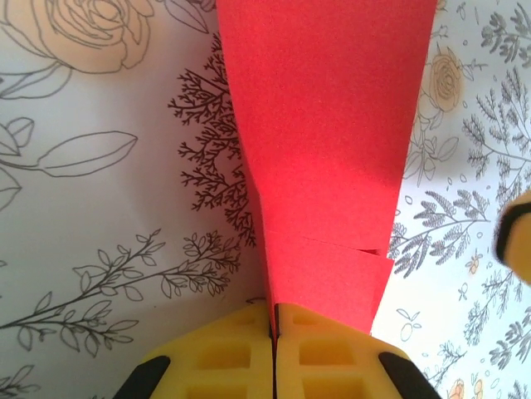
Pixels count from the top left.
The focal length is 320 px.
Prompt: From the fingertips, how far forward (along the gripper axis) is the red paper @ (324, 141) in inches?
Response: 1.3 inches

Prompt: Based on the wrist camera, what up or down move of the end effector aligns it with the red paper @ (324, 141) in inches?
Response: up 1.7 inches

Prompt: Which side would I find the red paper @ (324, 141) on relative to my fingers, left or right?
Response: right

